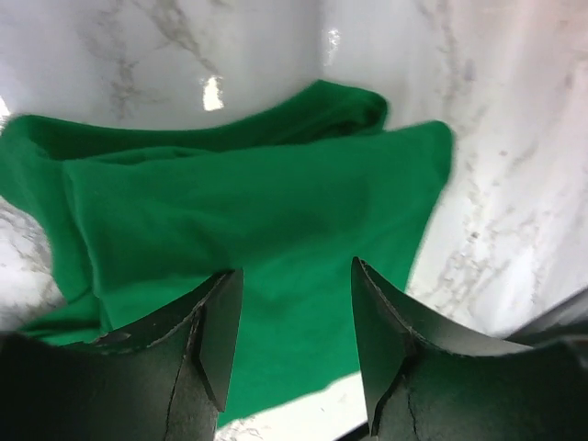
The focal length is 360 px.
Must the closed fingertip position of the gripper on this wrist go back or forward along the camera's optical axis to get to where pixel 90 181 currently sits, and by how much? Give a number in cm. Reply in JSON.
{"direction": "back", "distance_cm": 2.9}

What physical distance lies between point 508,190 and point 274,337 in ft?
0.867

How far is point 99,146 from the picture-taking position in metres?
0.154

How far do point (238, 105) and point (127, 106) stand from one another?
0.165 ft

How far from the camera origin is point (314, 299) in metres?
0.201

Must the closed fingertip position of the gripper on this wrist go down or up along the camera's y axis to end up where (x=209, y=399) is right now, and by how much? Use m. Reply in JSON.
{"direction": "down", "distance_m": 0.027}

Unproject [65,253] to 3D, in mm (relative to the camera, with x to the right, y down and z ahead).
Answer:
(-96, 13, 147)

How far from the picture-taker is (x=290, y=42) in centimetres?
17.4

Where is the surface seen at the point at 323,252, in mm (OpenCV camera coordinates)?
(12, 15, 174)

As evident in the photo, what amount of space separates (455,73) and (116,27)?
0.198 meters

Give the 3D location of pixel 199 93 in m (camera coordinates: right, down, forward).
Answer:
(-0.046, -0.060, 0.166)

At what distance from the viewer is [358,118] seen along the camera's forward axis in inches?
7.92

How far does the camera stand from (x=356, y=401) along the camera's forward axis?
0.390 metres

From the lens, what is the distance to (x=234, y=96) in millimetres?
174

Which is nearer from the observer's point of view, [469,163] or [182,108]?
[182,108]

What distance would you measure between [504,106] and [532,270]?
26.8cm

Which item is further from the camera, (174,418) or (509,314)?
(509,314)

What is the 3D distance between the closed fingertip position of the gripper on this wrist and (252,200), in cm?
3.3

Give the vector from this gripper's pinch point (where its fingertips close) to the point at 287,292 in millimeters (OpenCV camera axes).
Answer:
(-5, 18, 38)

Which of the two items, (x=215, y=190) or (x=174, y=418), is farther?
(x=215, y=190)

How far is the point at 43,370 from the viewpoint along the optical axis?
1.51 inches

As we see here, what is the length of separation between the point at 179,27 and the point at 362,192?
106 mm

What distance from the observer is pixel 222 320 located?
0.108 metres

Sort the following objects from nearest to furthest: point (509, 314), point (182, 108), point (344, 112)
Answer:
point (182, 108), point (344, 112), point (509, 314)

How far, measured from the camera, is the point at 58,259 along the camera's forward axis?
0.495 feet

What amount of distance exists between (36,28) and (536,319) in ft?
2.154

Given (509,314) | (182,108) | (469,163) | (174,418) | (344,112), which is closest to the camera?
(174,418)
